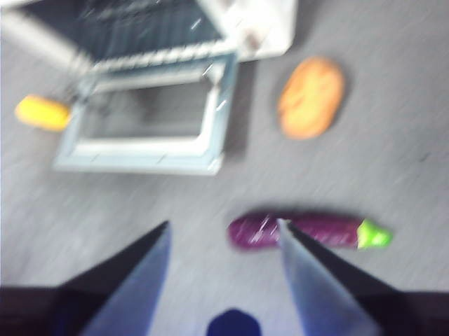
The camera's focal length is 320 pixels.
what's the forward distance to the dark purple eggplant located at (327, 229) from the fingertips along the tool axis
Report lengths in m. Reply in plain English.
Counting only the direction the gripper points, the dark purple eggplant located at (327, 229) is ahead of the jaw tips by 0.165m.
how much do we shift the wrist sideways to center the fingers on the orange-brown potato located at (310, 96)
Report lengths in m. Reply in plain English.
Measured sideways from the fingers, the position of the orange-brown potato located at (310, 96) is 0.088m right.
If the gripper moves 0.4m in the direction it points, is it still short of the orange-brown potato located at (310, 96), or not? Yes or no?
no
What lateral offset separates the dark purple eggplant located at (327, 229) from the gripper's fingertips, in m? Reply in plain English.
Relative to the jaws, the side-to-side position of the dark purple eggplant located at (327, 229) is 0.101m right.
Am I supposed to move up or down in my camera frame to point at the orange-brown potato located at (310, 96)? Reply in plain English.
In this camera frame, the fingers aim at the orange-brown potato located at (310, 96) once they move up.
